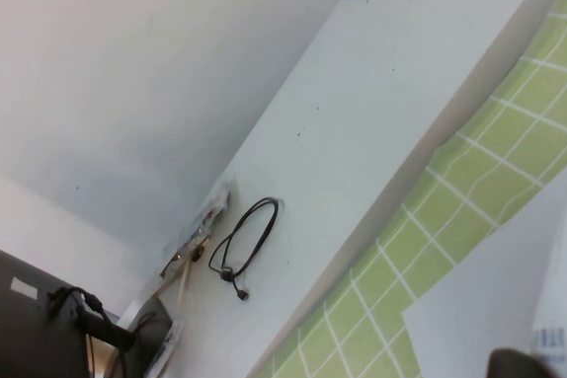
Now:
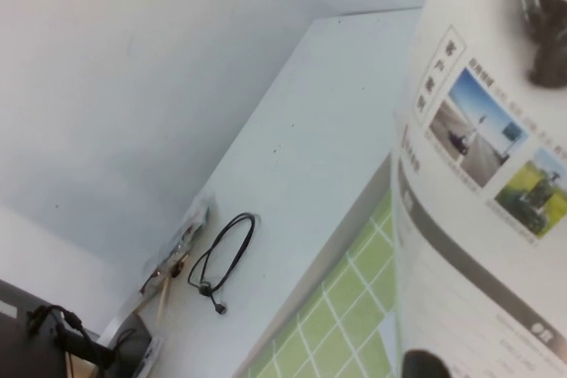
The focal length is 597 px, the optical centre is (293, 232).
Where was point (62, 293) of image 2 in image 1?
[82, 275]
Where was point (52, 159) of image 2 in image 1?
[73, 140]
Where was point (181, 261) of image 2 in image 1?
[201, 245]
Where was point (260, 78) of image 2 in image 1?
[283, 60]
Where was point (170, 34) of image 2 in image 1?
[192, 13]
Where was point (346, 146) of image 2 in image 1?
[375, 130]
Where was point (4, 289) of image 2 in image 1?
[24, 270]
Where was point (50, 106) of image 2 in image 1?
[71, 86]
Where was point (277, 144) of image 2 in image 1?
[301, 127]
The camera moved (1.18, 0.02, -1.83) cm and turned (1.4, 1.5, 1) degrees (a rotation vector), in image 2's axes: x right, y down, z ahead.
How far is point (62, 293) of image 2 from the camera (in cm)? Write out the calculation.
In image 1: (82, 275)
Lens distortion: small
Without the rotation = (82, 275) rotated by (-1.4, -1.5, -1) degrees = (65, 294)
Parallax in x = 65 − 62 = 3 px, too small to triangulate
Depth ≈ 171.1 cm
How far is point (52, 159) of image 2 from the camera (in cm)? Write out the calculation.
In image 1: (73, 140)
Lens distortion: small
Without the rotation = (73, 140) rotated by (-1.4, -1.5, -1) degrees = (54, 158)
Parallax in x = 54 − 52 = 2 px, too small to triangulate
Depth ≈ 153.3 cm
